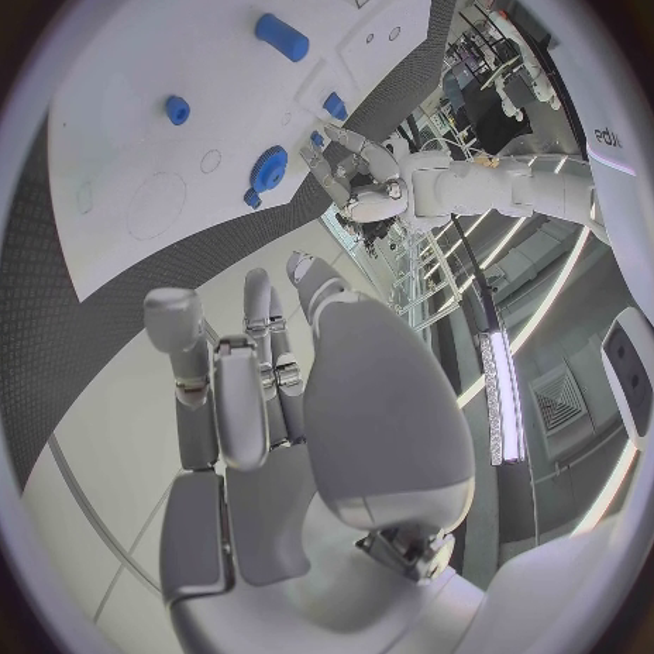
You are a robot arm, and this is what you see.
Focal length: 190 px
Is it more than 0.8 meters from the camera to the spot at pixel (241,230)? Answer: No
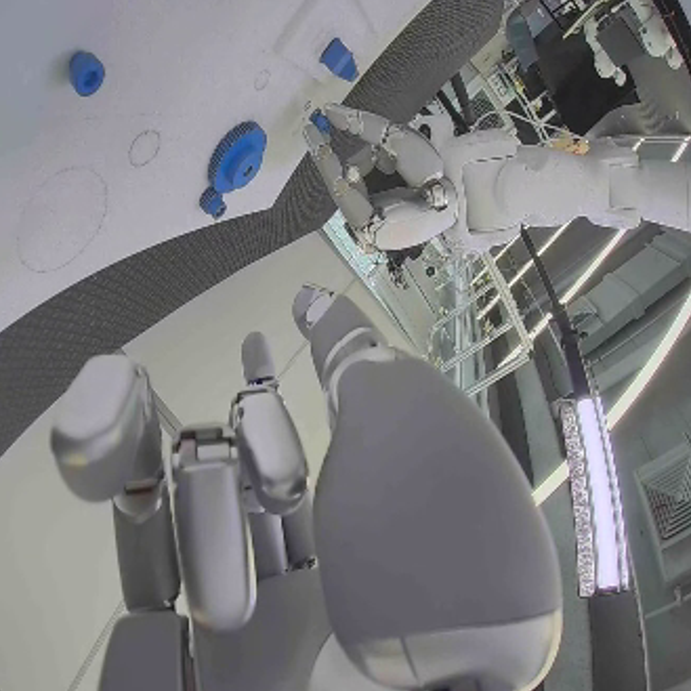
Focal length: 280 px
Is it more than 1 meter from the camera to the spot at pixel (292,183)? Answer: No
